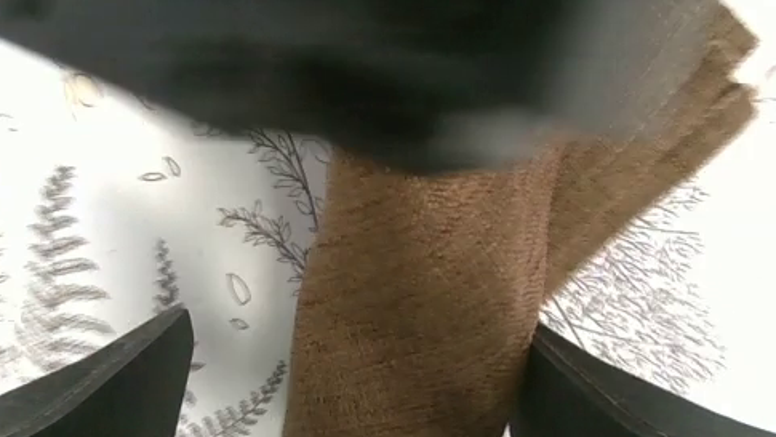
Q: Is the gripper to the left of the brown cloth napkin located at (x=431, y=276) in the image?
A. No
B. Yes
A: B
